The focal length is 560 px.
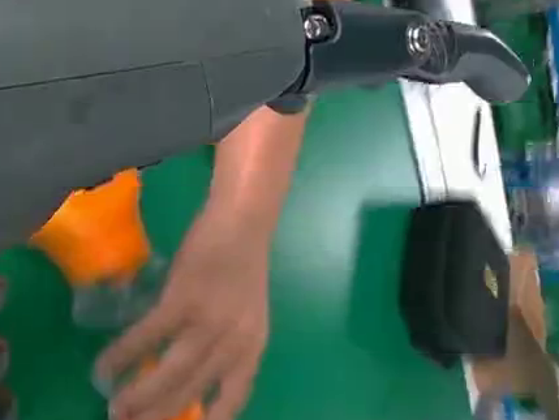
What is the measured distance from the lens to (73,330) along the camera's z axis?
36.9 centimetres

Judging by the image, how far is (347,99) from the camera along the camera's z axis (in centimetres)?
71.0

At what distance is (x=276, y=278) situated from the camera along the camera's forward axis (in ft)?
1.79

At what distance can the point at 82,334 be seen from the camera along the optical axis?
0.37 metres

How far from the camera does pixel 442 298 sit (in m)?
0.71

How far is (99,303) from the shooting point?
13.91 inches
